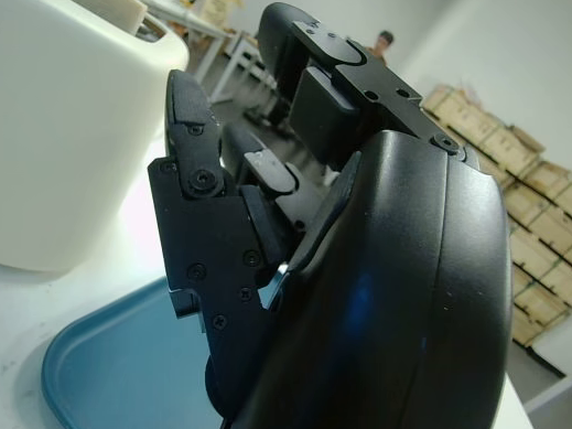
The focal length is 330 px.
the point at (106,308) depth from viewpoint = 218 millimetres.
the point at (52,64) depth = 147 millimetres.
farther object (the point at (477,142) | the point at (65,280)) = The point at (477,142).
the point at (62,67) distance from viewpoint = 149 millimetres.
